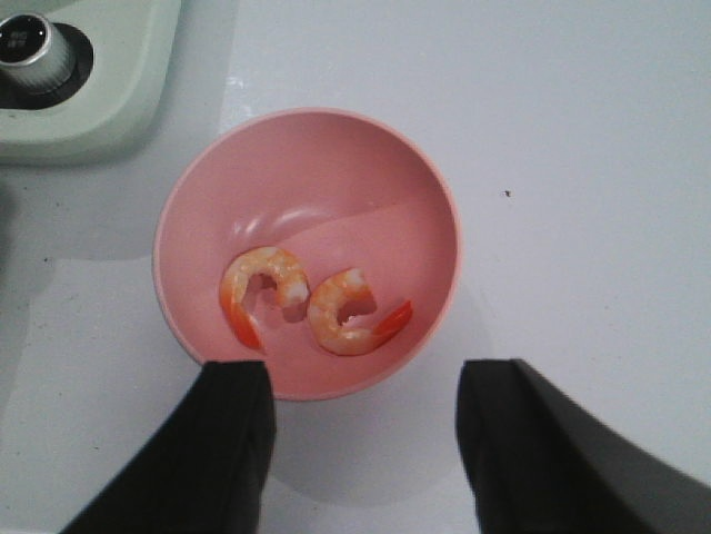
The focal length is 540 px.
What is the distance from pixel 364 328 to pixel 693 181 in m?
0.196

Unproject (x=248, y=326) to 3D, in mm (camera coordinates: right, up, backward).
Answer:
(-54, -34, -263)

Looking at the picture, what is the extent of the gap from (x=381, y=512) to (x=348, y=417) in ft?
0.144

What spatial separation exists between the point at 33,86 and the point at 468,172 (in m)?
0.223

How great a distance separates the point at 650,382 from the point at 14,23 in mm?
345

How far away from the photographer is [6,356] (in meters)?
0.284

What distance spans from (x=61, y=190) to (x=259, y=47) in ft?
0.474

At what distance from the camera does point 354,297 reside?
0.883 feet

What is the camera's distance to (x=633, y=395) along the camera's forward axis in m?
0.262

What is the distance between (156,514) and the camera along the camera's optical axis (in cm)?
7.0

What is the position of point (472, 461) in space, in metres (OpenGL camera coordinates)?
(0.021, -0.038, -0.100)

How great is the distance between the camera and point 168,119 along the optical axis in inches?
12.78

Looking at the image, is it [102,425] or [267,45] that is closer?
[102,425]

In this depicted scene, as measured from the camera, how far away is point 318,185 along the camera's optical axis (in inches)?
11.21

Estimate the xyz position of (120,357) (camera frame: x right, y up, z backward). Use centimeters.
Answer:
(-12.3, -5.2, -28.1)

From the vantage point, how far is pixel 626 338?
0.887 feet

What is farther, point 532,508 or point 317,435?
point 317,435

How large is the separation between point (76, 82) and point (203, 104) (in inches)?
2.97

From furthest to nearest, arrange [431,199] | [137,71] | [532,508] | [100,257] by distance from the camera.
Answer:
[100,257], [137,71], [431,199], [532,508]

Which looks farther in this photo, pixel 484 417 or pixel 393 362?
pixel 393 362

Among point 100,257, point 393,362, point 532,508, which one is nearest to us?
point 532,508

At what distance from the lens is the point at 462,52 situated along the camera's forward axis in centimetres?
33.1

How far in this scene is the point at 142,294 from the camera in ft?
0.956
